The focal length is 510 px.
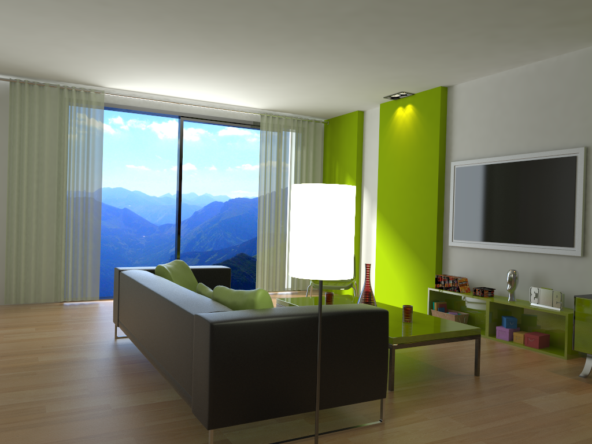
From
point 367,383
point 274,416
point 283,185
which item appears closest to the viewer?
point 274,416

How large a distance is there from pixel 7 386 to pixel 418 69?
4.44m

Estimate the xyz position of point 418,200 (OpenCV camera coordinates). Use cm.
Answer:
(145, -25, 607)

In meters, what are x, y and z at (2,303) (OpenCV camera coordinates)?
(-3.40, 0.94, 5.93)

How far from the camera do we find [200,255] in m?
13.2

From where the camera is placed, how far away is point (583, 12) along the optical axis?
3.68 m

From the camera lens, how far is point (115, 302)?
440cm

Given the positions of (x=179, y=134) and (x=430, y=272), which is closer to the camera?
(x=430, y=272)

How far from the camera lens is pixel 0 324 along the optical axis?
4.95 m

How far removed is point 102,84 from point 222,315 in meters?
4.68

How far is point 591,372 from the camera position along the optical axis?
387 cm

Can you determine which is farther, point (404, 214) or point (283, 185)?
point (283, 185)

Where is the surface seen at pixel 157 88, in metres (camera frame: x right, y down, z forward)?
(-1.69, -1.63, 6.26)

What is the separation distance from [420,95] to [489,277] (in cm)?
229

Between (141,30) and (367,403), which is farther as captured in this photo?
(141,30)

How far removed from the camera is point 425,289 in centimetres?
592

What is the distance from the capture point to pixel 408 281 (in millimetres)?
6188

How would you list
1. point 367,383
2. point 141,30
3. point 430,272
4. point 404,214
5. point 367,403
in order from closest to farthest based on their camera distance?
point 367,383 → point 367,403 → point 141,30 → point 430,272 → point 404,214

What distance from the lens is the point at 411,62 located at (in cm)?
496

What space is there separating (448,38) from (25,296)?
17.4ft

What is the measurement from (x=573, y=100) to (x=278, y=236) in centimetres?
422

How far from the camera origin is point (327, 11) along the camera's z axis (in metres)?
3.79

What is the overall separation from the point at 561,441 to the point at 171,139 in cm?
1175
